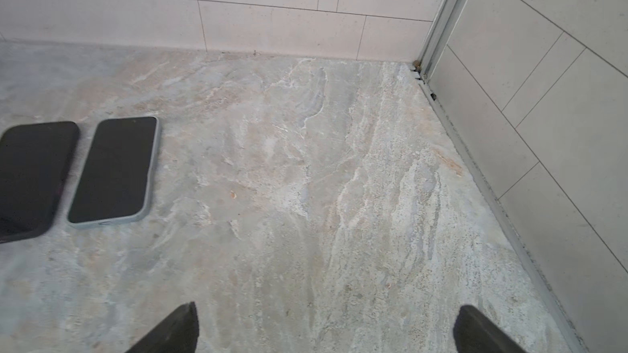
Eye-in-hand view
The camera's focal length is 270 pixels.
the phone located at (x=113, y=195) - width	7.9 centimeters
the phone located at (x=113, y=195) z-depth	29.8 centimeters
